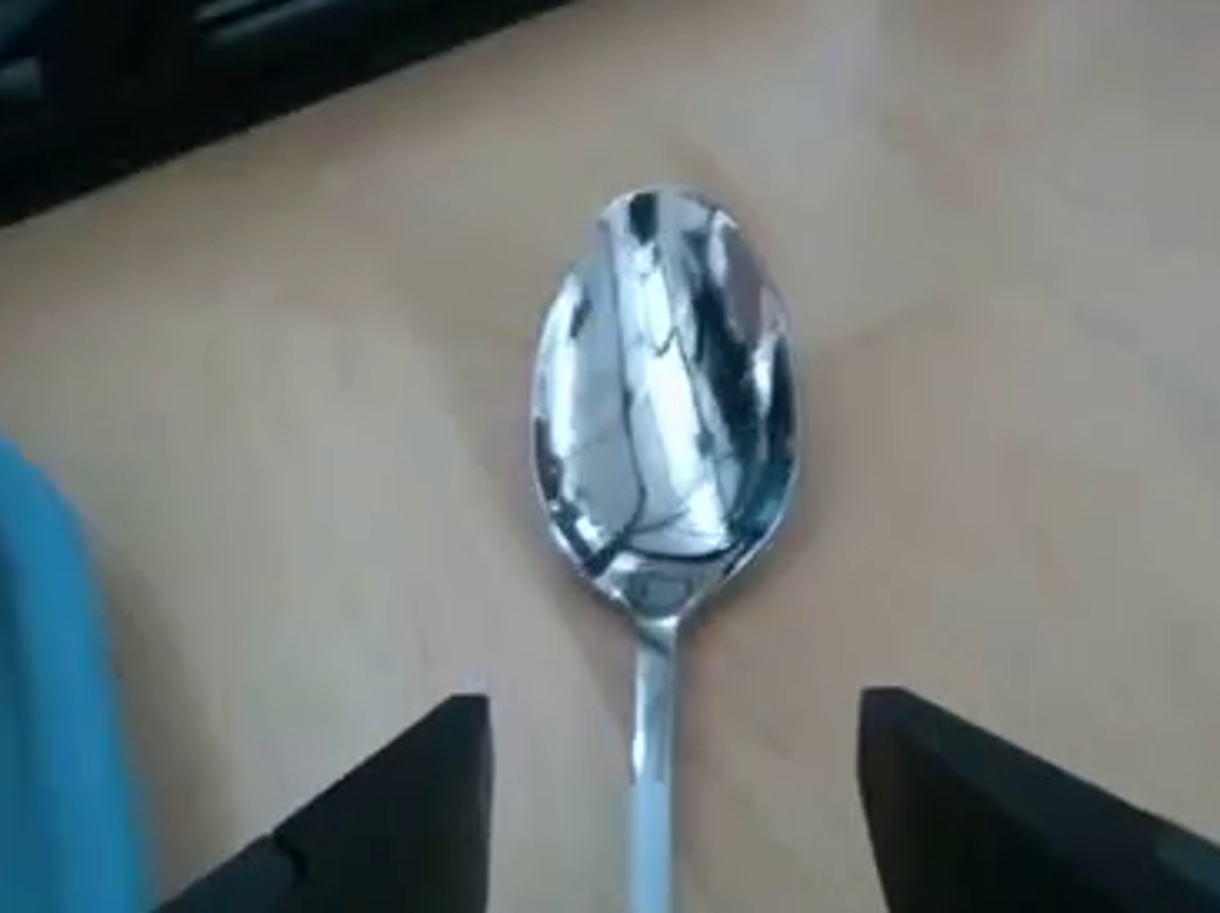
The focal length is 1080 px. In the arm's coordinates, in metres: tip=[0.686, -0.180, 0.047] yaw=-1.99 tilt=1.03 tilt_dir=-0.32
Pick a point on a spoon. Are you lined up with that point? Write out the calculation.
Spoon: pixel (661, 428)
Going straight down, the gripper lands at: (687, 845)
Offset right in the picture ≈ 0.002 m
Offset up in the picture ≈ 0.055 m
Picture right, in the arm's axes = (cos(yaw), sin(yaw)) = (cos(-1.99), sin(-1.99)) = (-0.407, -0.913)
Picture up, in the arm's axes = (-sin(yaw), cos(yaw)) = (0.913, -0.407)
Move = offset right · picture right + offset up · picture up = 0.002 · (-0.407, -0.913) + 0.055 · (0.913, -0.407) = (0.049, -0.024) m
New position = tip + move = (0.686, -0.180) + (0.049, -0.024) = (0.735, -0.204) m
Distance to move = √(0.049² + (-0.024)²) = 0.055 m
Lined up (within 0.02 m)? 0.055 ≥ 0.02, so no
